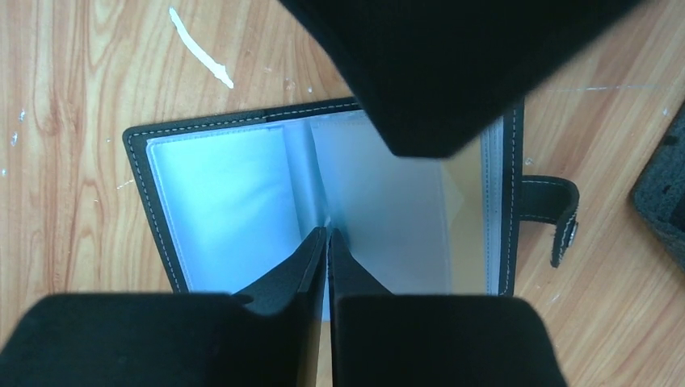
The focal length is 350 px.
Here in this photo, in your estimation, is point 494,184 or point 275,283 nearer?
point 275,283

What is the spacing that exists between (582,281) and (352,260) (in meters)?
0.133

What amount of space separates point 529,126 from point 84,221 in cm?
19.6

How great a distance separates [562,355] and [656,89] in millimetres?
137

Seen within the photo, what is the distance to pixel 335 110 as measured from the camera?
0.135 m

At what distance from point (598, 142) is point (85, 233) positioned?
0.228 m

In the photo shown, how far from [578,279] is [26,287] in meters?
0.266

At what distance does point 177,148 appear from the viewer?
0.140m

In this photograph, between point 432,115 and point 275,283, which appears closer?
point 432,115

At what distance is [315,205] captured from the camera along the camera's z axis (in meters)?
0.144

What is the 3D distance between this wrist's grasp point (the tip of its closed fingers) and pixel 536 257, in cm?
10.1

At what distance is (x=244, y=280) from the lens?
159mm

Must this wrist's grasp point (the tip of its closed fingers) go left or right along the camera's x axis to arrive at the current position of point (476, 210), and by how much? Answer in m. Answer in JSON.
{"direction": "right", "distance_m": 0.061}

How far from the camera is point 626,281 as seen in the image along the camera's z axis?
169 mm

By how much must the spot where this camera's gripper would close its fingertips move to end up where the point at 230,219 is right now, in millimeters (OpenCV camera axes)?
(-41, -7, 1)

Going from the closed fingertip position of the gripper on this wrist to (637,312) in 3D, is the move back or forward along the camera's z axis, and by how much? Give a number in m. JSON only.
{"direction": "forward", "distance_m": 0.026}

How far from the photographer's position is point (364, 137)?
0.444 feet

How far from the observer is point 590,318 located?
176 mm

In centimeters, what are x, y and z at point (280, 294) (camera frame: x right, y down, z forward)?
(-1.3, 2.3, 7.8)

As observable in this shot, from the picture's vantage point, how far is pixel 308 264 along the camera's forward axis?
0.101m

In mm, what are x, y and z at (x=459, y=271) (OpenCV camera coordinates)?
(51, 34, 148)

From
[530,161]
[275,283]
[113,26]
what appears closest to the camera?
[275,283]

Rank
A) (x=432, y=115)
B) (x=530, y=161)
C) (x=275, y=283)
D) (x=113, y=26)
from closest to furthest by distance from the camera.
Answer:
(x=432, y=115), (x=275, y=283), (x=113, y=26), (x=530, y=161)

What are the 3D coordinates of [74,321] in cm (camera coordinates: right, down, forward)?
(-2.5, 1.2, 3.2)

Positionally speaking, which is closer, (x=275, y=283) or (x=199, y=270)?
(x=275, y=283)

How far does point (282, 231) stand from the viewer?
0.151 meters
